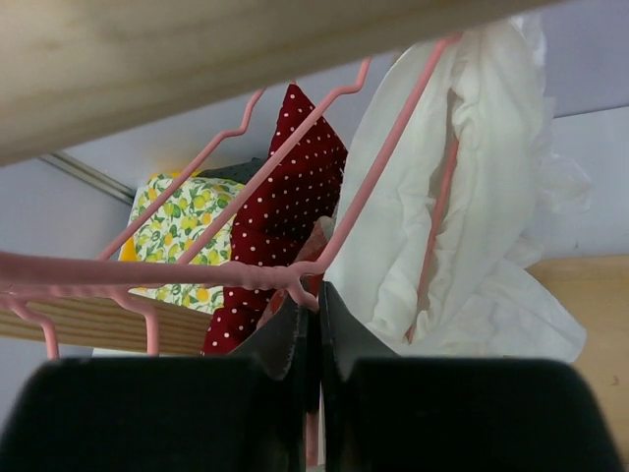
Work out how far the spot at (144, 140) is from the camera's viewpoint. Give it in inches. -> It's 28.4 in away.
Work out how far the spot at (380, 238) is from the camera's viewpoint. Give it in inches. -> It's 8.2 in away.
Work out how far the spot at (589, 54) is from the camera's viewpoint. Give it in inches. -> It's 18.3 in away.
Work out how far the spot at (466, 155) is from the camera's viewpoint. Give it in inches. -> It's 7.9 in away.
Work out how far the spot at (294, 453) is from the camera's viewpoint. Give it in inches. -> It's 2.7 in away.
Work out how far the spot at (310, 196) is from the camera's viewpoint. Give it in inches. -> It's 11.9 in away.
